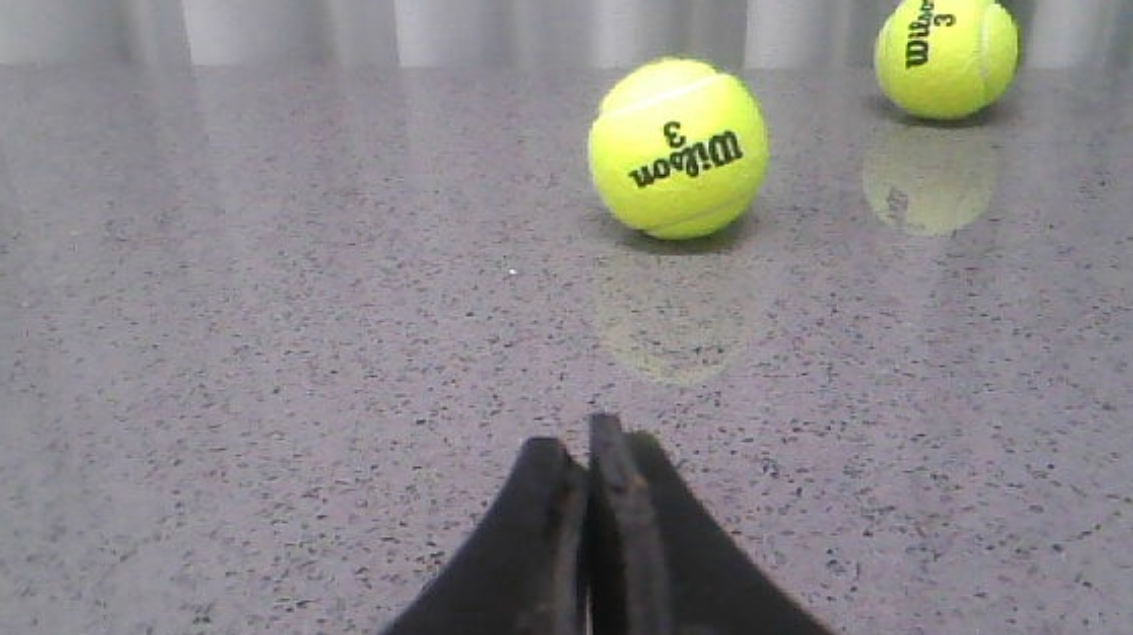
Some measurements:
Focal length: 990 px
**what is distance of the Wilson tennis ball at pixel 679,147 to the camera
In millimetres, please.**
Around 352 millimetres.

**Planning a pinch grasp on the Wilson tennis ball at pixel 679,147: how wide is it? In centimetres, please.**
Around 7 centimetres.

